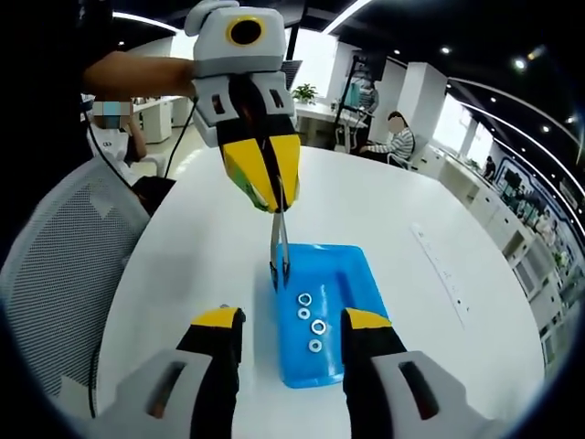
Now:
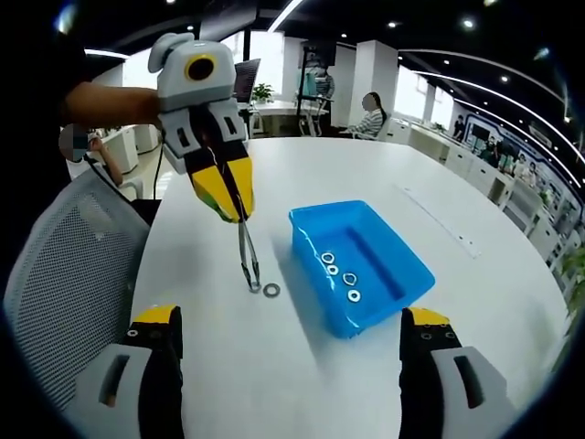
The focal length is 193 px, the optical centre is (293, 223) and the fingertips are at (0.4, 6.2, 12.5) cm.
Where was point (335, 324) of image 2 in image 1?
[284, 370]
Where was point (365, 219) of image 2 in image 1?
[356, 267]
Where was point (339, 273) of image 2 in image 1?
[309, 318]
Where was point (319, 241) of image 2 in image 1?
[302, 280]
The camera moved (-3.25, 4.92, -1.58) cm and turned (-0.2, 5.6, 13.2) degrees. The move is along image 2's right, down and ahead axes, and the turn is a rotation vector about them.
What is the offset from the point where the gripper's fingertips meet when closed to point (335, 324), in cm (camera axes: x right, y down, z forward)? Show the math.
Same point in image 1: (284, 370)
Lens distortion: too large to triangulate
Depth ≈ 17.2 cm
Right of the camera ≈ 4.1 cm
Down from the camera ≈ 10.1 cm
Offset = (right, down, depth) − fingertips = (4.1, 10.1, 17.2) − (0.4, 6.2, 12.5) = (3.7, 3.9, 4.7) cm
Is that point where the fingertips would close? no
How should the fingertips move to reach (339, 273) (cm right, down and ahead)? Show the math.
Same point in image 1: (309, 318)
Lens distortion: too large to triangulate
Depth ≈ 23.6 cm
Right of the camera ≈ 5.8 cm
Down from the camera ≈ 6.3 cm
Offset = (right, down, depth) − fingertips = (5.8, 6.3, 23.6) − (0.4, 6.2, 12.5) = (5.4, 0.1, 11.1) cm
Is that point where the fingertips would close? no
